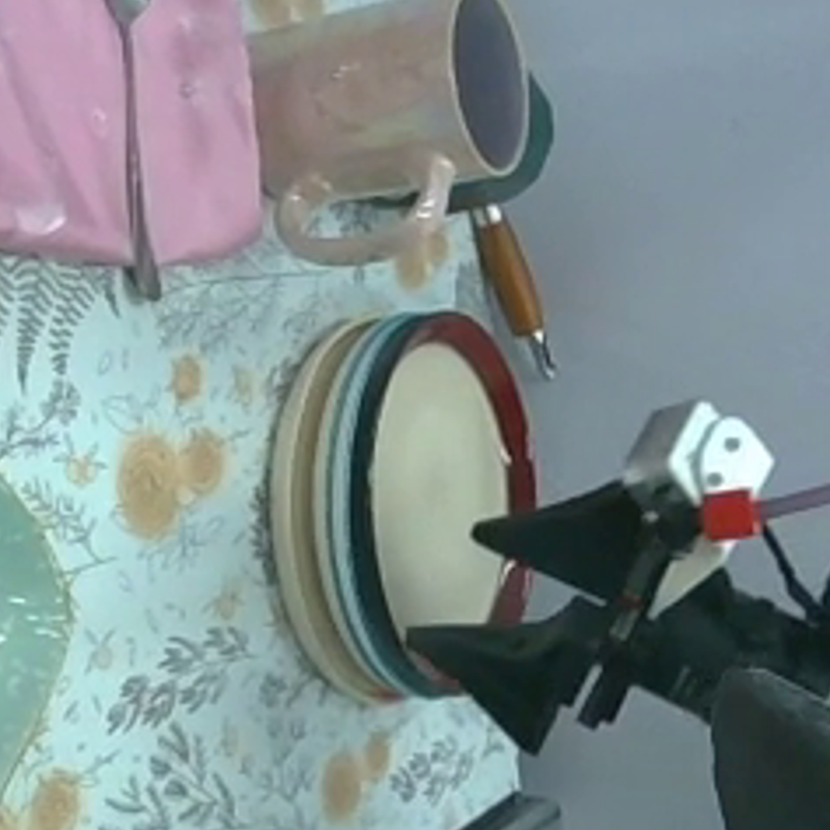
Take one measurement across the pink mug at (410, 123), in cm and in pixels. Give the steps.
Physical span ≈ 13.1 cm
Opposite edges: (261, 160), (527, 96)
Apparent span = √((527 − 261)² + (160 − 96)²) = 274 px
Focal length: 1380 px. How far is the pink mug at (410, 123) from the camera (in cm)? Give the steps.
Distance from the camera = focal length × physical span ÷ apparent span = 1380 × 13.1 ÷ 274 = 66.0 cm
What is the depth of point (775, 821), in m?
0.129
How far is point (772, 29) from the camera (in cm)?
83.4
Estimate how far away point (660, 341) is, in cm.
88.6
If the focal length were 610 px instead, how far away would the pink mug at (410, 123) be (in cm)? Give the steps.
Distance from the camera = focal length × physical span ÷ apparent span = 610 × 13.1 ÷ 274 = 29.2 cm
